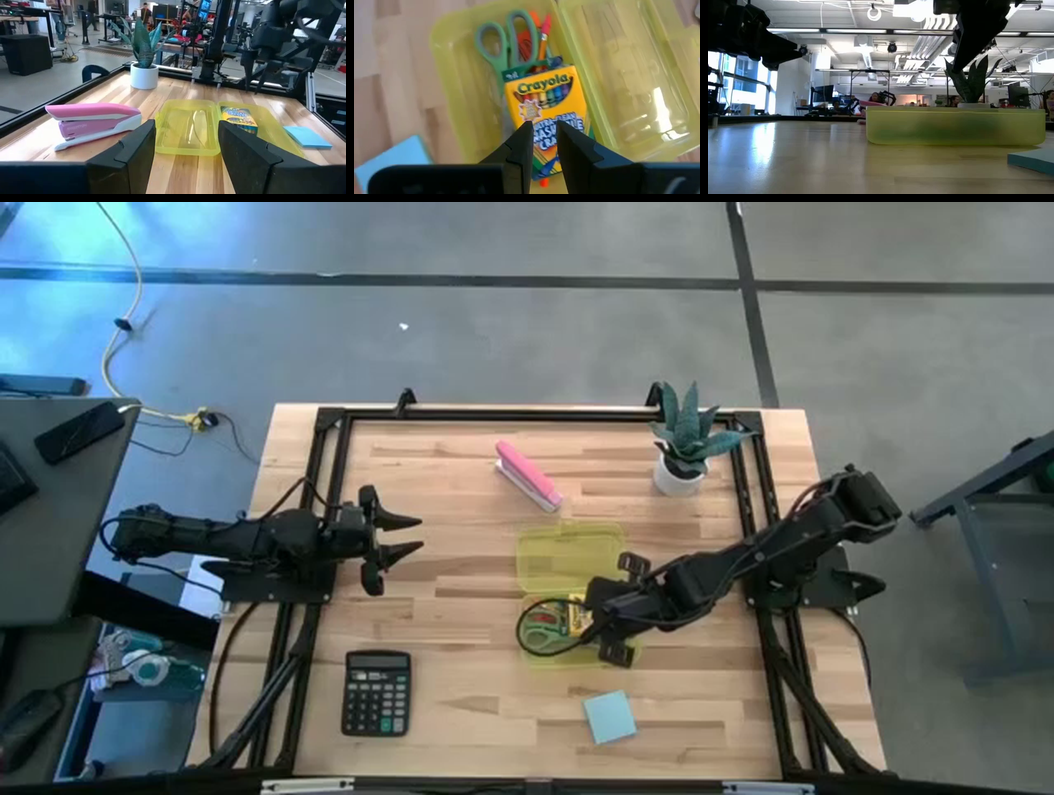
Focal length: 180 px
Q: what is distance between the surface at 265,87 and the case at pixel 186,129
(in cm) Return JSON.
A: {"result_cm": 48.0}
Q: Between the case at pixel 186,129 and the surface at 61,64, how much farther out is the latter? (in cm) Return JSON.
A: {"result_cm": 295.3}
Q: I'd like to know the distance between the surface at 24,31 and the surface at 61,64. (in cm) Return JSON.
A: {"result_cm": 84.5}
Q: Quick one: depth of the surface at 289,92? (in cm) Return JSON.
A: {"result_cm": 68.5}
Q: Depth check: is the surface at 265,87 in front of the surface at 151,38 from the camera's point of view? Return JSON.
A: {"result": false}
